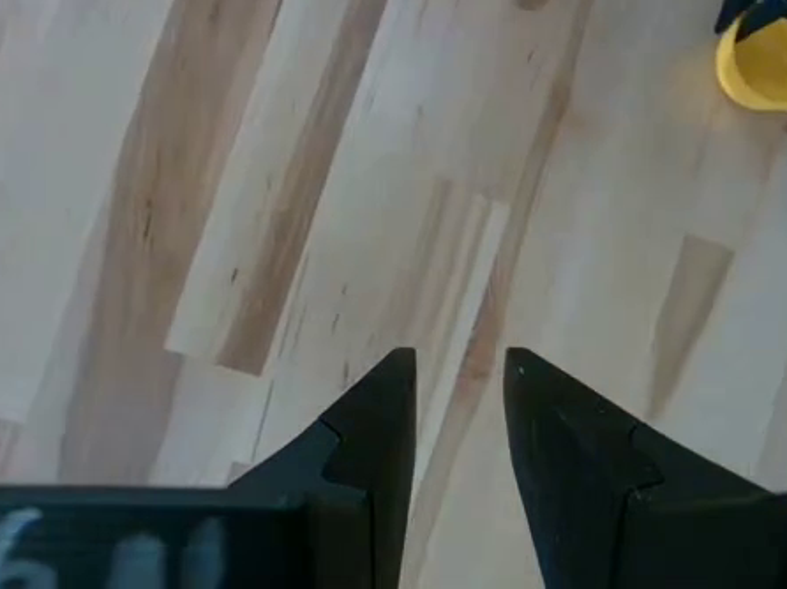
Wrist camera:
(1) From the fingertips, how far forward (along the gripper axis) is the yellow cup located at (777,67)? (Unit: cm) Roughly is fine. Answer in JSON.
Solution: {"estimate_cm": 21}
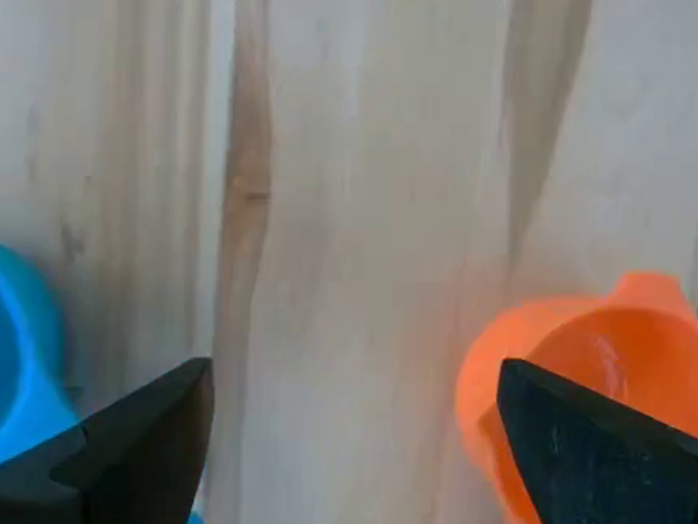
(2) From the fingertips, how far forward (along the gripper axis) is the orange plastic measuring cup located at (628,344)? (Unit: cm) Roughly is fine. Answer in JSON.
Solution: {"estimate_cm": 7}
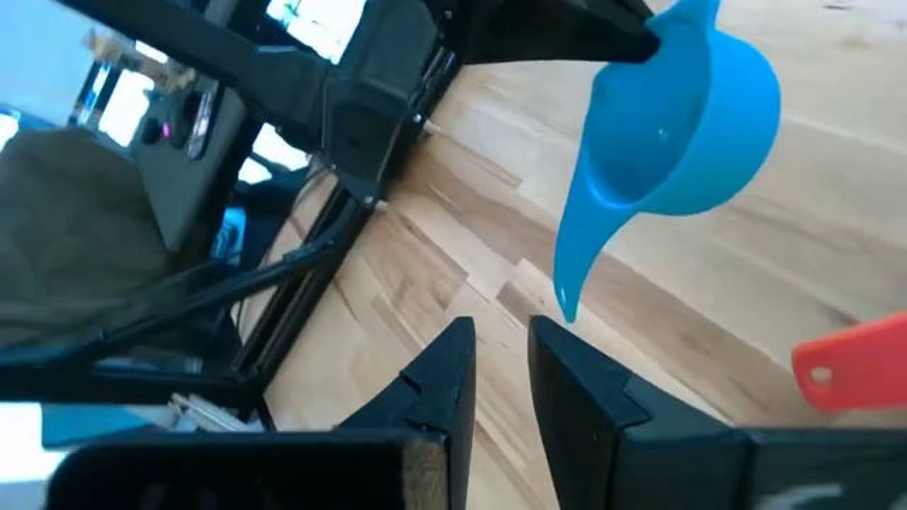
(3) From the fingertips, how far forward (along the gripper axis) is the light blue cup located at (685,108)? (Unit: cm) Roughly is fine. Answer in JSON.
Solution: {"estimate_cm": 8}
